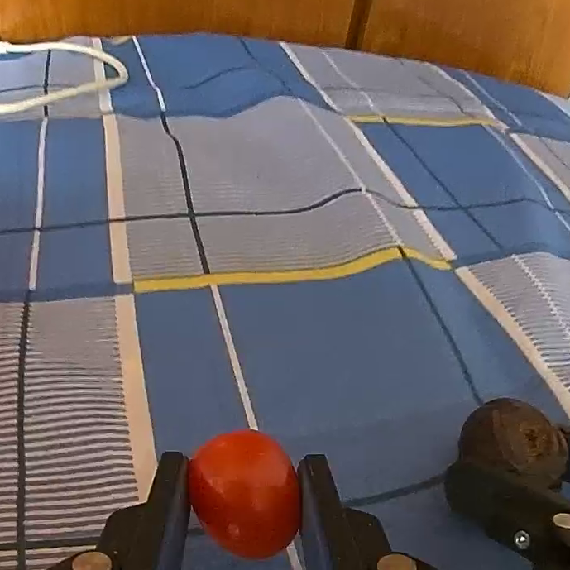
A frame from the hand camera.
Wider than 5cm? I mean the red tomato. Yes or no?

No.

